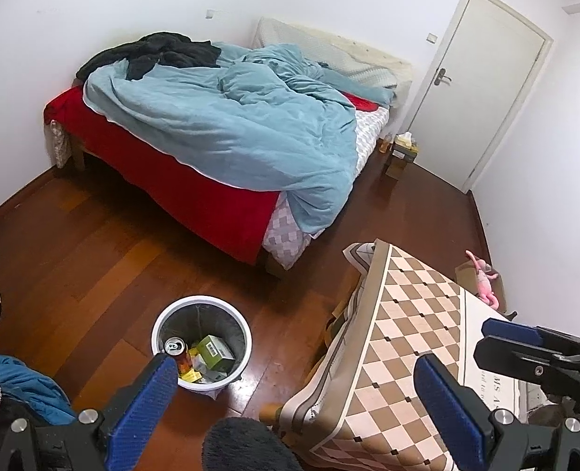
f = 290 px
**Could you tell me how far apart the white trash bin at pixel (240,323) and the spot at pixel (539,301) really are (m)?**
About 1.407m apart.

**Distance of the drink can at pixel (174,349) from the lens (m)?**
The depth is 0.629m.

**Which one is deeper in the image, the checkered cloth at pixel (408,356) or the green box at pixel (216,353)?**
Looks like the green box.

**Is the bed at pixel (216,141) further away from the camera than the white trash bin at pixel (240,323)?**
yes

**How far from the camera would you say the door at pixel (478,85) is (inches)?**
Roughly 76.6in.

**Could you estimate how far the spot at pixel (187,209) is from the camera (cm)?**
It's roughly 104.3cm from the lens.

